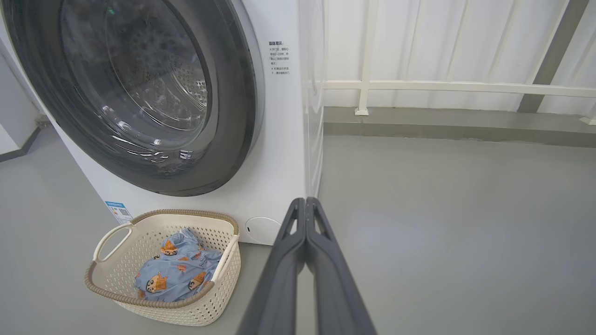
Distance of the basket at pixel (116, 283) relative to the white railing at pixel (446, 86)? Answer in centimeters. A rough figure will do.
139 centimeters
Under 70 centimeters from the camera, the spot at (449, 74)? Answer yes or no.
no
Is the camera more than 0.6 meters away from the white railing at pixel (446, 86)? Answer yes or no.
yes
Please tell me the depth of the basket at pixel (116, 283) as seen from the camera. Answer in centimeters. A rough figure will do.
48 centimeters
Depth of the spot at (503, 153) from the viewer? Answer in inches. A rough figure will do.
36 inches
